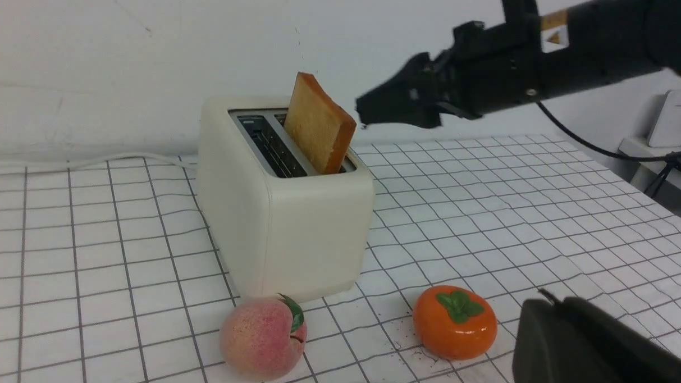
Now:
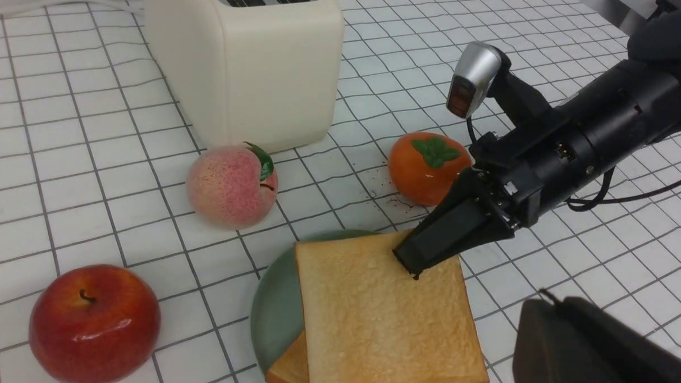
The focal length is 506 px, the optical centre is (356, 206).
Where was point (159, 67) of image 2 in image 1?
[203, 217]
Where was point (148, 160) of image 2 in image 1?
[185, 307]
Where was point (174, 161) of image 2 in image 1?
[209, 308]
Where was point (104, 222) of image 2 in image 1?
[137, 369]
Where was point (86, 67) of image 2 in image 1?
[137, 216]
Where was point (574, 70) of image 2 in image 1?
[590, 224]
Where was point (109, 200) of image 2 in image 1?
[144, 347]
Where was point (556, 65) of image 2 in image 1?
[573, 220]
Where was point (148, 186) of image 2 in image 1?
[182, 334]
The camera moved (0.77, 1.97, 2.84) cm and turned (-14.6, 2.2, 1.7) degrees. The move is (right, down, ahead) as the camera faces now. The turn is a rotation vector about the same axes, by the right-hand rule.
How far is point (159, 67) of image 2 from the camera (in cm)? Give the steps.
In image 1: (203, 217)
Lens distortion: small
Corrected for the turn = (203, 217) rotated by (14.6, -2.2, -1.7) degrees = (175, 90)
Disparity in y = 90 - 67 = 23 px
Pixels from centre = 90 - 206 = -116 px
Depth = (focal length * move down - pixels from centre * move ahead) / disparity = (506 * 1.97 - (-116) * 2.84) / 23 = (996.82 - (-329.44)) / 23 = 1326.26 / 23 = 57.7 cm
